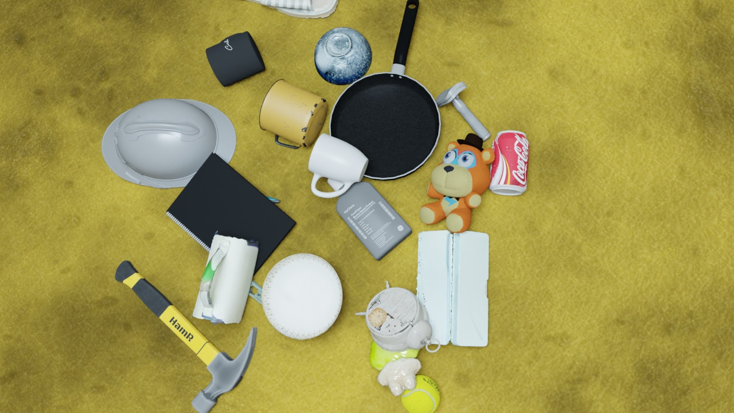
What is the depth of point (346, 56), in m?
0.976
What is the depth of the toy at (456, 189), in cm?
92.1
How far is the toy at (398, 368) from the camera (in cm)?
88.8
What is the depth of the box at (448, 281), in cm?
92.0
